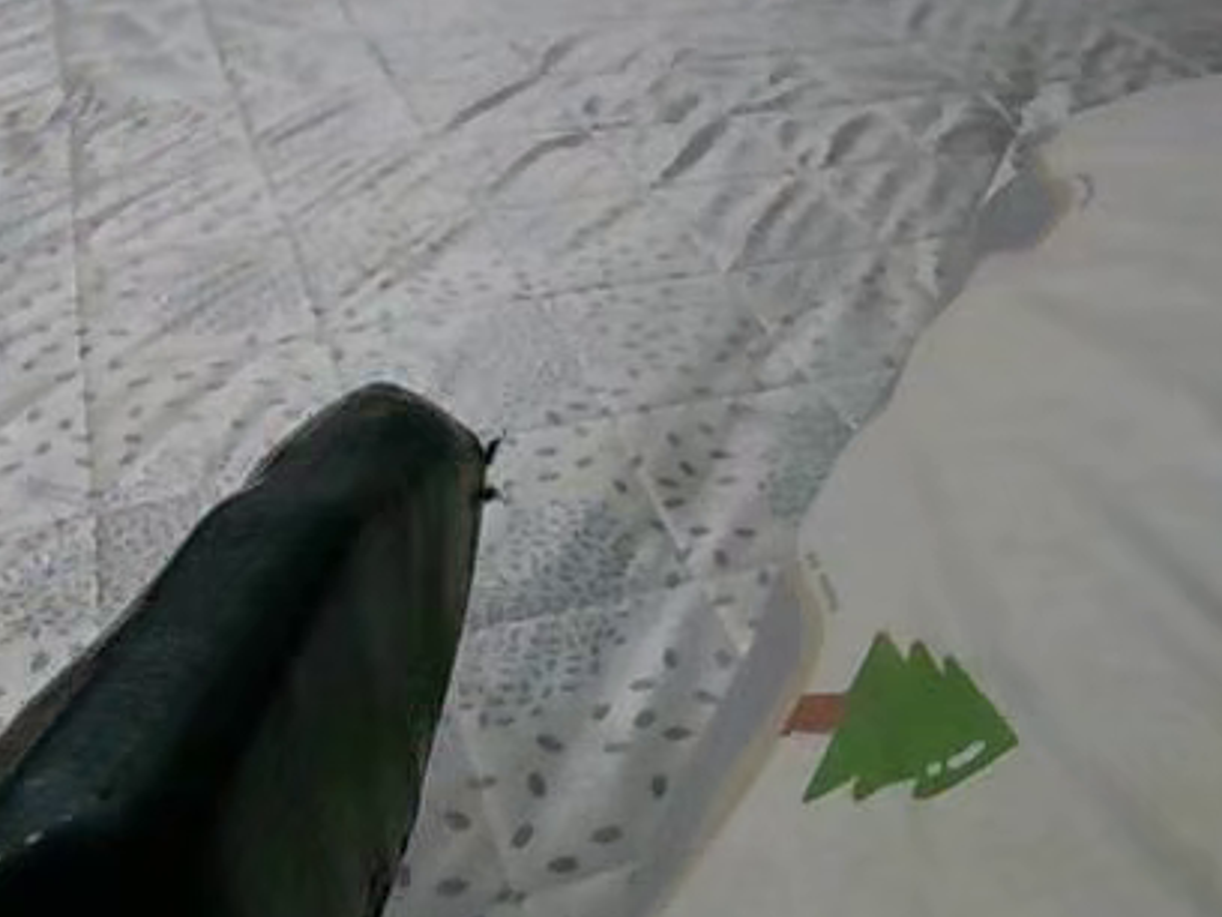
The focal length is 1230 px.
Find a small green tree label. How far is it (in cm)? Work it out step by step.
Location: (903, 720)
Opposite edges: (812, 802), (968, 671)
Apparent span = sqrt((968 - 812)^2 + (802 - 671)^2) = 204 px
Real span ≈ 3.9 cm
Depth = focal length * real span / apparent span = 1230 * 3.9 / 204 = 23.5 cm
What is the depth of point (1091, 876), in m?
0.20
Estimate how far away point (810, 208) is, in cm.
69.6
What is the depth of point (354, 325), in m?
0.57
